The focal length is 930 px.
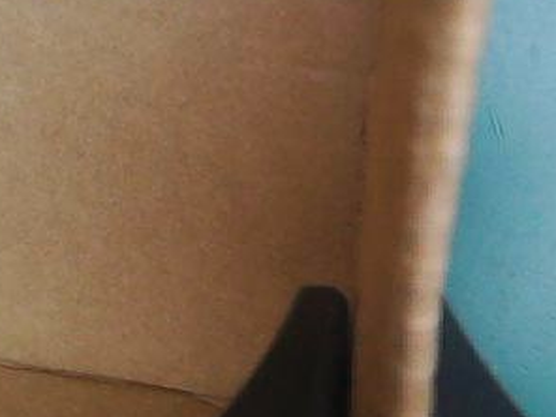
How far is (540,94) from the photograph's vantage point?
235 millimetres

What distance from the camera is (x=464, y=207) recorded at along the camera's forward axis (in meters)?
0.243

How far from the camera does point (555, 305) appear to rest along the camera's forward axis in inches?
9.60

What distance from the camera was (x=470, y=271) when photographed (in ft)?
0.804

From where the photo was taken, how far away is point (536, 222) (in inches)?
9.48

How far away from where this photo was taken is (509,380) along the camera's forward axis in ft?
0.816
